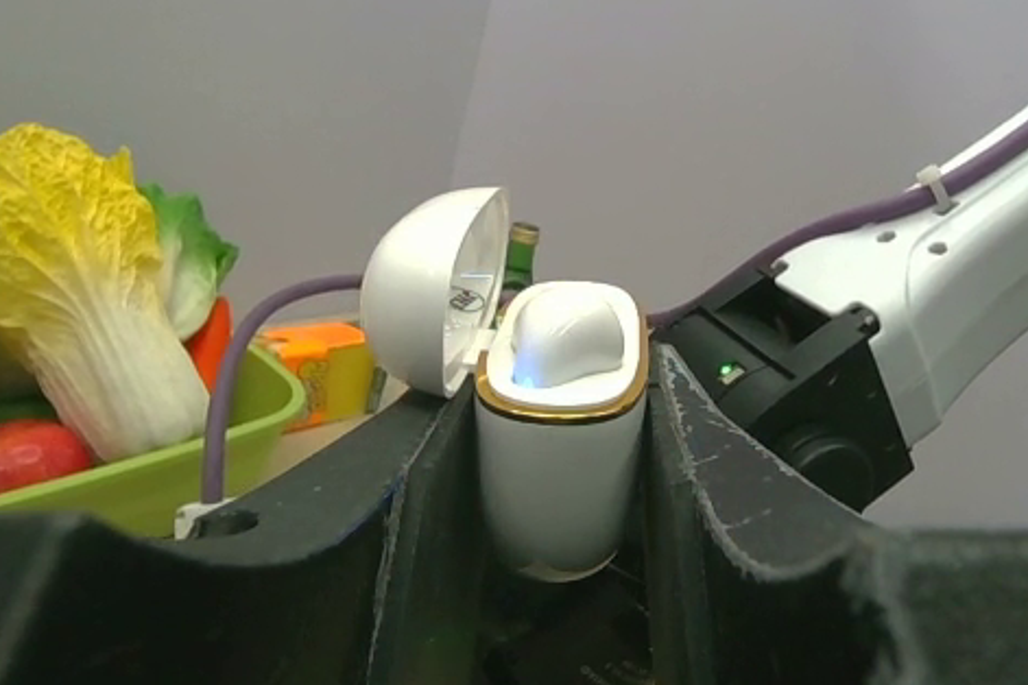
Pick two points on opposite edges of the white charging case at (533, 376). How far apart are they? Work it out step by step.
Physical span ≈ 4.9 cm
Edges: (426, 202), (623, 521)
Span in pixels = √((623 - 426)² + (521 - 202)²) = 375 px
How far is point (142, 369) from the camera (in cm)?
47.4
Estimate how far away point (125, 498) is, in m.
0.460
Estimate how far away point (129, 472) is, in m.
0.449
